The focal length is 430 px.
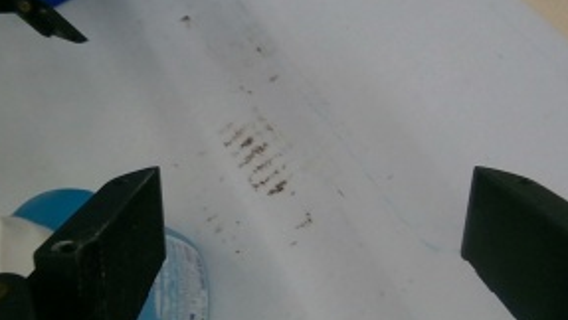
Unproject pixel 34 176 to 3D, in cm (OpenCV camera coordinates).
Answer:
(-20.3, 1.4, 34.4)

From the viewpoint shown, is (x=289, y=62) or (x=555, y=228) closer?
(x=555, y=228)

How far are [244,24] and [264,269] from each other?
213 mm

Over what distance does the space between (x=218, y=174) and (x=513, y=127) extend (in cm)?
23.0

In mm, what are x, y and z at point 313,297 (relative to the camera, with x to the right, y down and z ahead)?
(20, 96, 298)

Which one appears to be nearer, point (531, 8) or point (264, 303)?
point (264, 303)

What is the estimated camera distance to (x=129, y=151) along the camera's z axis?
34.6 cm

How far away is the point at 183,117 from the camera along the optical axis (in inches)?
13.92

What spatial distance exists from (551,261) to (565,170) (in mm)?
290

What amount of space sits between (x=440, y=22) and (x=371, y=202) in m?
0.17

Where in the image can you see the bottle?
(163, 301)

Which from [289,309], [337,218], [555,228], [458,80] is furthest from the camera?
[458,80]

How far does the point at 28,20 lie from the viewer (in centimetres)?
24.5

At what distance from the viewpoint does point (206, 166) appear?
33.7 cm

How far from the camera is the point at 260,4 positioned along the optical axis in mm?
388

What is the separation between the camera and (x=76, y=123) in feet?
1.17

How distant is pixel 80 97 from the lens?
36.6 cm

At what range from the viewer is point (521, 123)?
334 millimetres
